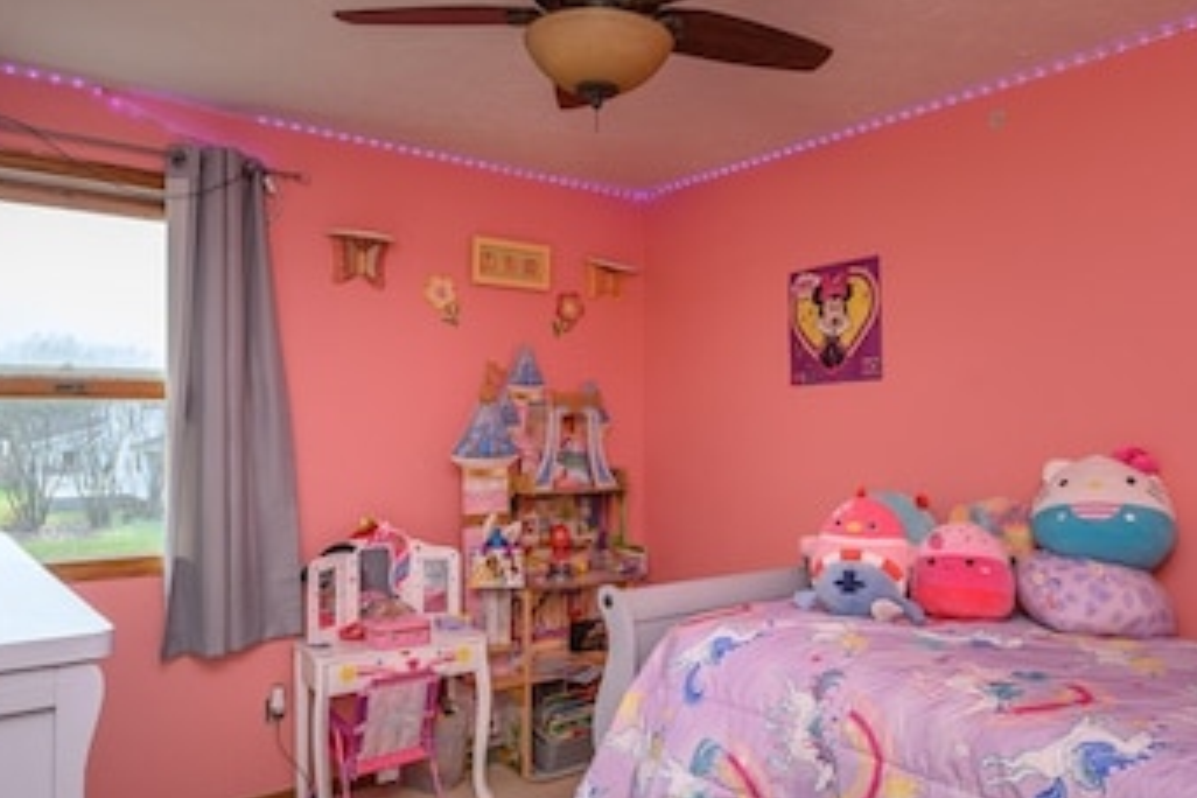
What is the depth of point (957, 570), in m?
2.559
